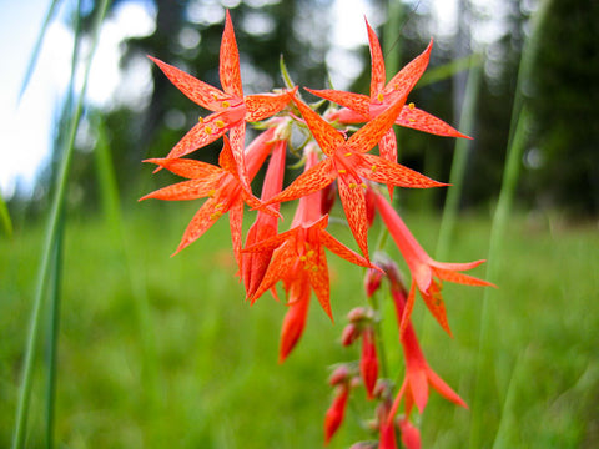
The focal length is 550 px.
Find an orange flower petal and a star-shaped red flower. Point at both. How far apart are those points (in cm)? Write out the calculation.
Orange flower petal: at (230, 61), depth ~ 9.3 cm
Star-shaped red flower: at (352, 166), depth ~ 9.7 cm
Offset in the image plane ~ 2.8 cm
Depth offset = 9.7 - 9.3 = 0.4 cm
Straight-line distance = sqrt(offset in the image plane**2 + depth offset**2) = sqrt(2.8**2 + 0.4**2) = 2.8 cm
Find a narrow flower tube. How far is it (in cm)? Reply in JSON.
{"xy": [263, 222], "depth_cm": 9.8}
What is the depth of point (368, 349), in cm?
11.0
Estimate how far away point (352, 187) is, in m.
0.093
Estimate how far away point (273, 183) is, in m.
0.102
